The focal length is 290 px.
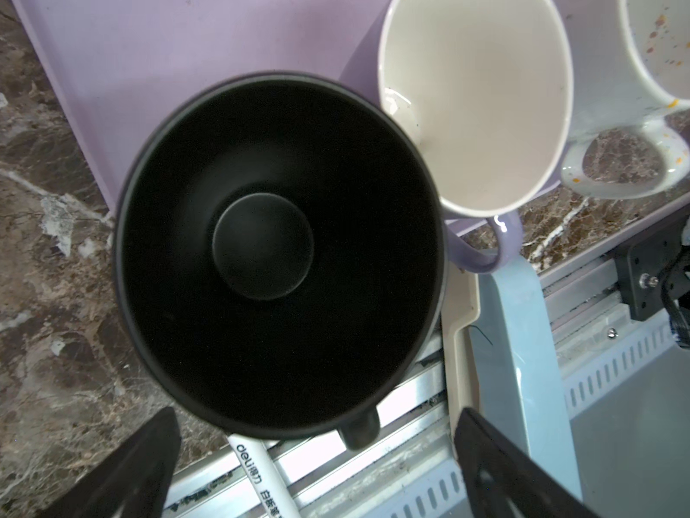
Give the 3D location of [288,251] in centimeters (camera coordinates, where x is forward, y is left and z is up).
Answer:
(15.4, 3.1, 0.4)

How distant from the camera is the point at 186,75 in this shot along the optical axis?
14.6 cm

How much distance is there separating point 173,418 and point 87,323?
10.0 centimetres

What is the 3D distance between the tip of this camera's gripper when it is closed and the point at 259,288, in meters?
0.076

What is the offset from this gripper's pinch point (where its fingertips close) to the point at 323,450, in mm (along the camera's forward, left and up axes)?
(103, 5, -71)

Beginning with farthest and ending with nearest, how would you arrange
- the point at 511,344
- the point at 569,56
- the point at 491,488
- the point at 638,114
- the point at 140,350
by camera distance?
the point at 511,344, the point at 638,114, the point at 569,56, the point at 491,488, the point at 140,350

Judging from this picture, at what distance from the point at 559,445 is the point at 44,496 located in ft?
0.940

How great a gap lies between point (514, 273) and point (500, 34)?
0.386 feet

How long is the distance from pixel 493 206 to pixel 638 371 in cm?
31.0

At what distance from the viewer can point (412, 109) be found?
18.4 cm

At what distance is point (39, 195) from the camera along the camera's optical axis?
0.128 metres

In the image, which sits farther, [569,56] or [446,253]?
[569,56]

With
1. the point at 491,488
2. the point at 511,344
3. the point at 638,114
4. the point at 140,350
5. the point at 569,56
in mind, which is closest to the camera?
the point at 140,350

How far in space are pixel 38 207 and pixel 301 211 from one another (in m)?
0.131

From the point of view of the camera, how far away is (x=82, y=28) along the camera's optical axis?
0.127 metres

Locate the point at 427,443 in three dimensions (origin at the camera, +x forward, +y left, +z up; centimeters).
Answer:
(22.7, -6.1, -13.1)

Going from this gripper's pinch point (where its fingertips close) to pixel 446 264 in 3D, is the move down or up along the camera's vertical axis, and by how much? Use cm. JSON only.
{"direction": "up", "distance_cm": 4.9}

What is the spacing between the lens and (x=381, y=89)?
0.095 m

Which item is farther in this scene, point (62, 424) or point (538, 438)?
point (538, 438)

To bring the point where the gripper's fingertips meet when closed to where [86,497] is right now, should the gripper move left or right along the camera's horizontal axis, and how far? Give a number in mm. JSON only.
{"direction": "left", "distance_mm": 43}

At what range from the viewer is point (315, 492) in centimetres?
19.6

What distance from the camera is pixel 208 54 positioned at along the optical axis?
14.9 cm

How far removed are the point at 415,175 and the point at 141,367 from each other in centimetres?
16.9

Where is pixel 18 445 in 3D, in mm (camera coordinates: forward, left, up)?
(132, 169, -90)

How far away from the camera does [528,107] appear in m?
0.135

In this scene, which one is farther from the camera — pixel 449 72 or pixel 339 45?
pixel 339 45

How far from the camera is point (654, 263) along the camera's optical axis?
294 millimetres
